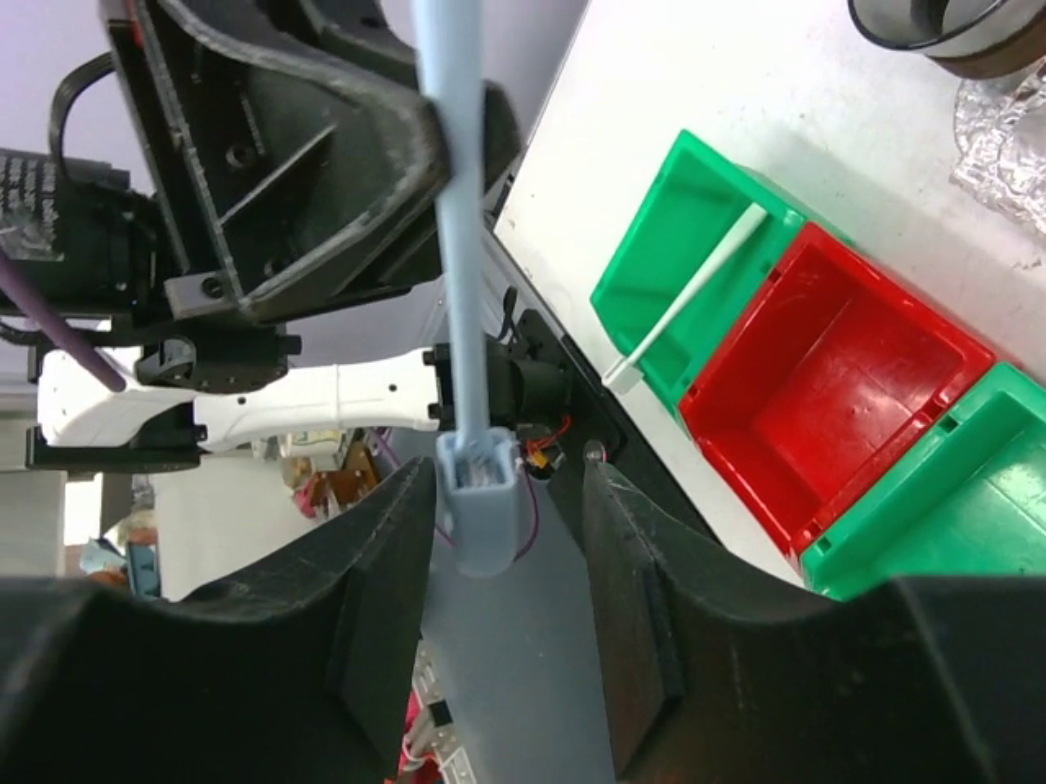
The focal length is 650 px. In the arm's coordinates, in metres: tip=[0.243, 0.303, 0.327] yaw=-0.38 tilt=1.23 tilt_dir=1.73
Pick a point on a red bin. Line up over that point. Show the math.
Red bin: at (837, 366)
Where the gripper would land: (506, 470)
Offset right in the picture ≈ -0.095 m (as if seen from straight overhead; perspective puts the point's pixel right of the landing spot)
Offset up in the picture ≈ 0.052 m
Picture right, in the arm's axes = (cos(yaw), sin(yaw)) = (cos(-0.38), sin(-0.38)) = (0.929, -0.371)
Picture up, in the arm's axes = (-sin(yaw), cos(yaw)) = (0.371, 0.929)
Move = offset right × picture right + offset up × picture up = -0.095 × (0.929, -0.371) + 0.052 × (0.371, 0.929) = (-0.069, 0.084) m
Target = tip + move = (0.243, 0.303) + (-0.069, 0.084) = (0.174, 0.387) m
Length of the move = √((-0.069)² + 0.084²) = 0.109 m
Lined up before moving (within 0.02 m)? 0.109 ≥ 0.02, so no
